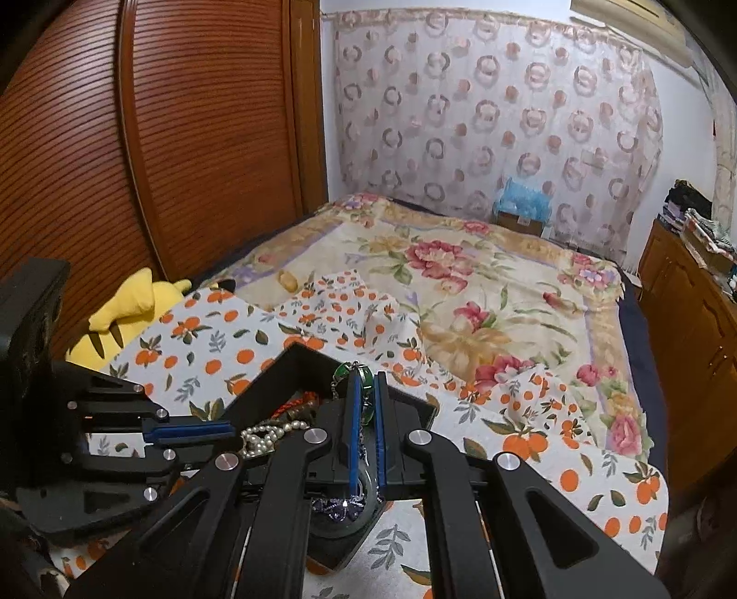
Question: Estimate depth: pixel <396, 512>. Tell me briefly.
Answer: Roughly 17.1cm from the viewpoint.

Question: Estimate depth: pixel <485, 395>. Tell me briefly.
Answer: Roughly 51.9cm from the viewpoint.

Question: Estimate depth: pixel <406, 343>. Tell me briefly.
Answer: Roughly 56.4cm from the viewpoint.

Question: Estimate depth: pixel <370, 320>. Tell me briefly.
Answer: Roughly 65.2cm from the viewpoint.

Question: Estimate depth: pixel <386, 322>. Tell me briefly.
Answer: Roughly 62.8cm from the viewpoint.

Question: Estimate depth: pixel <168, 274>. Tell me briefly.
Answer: Roughly 76.6cm from the viewpoint.

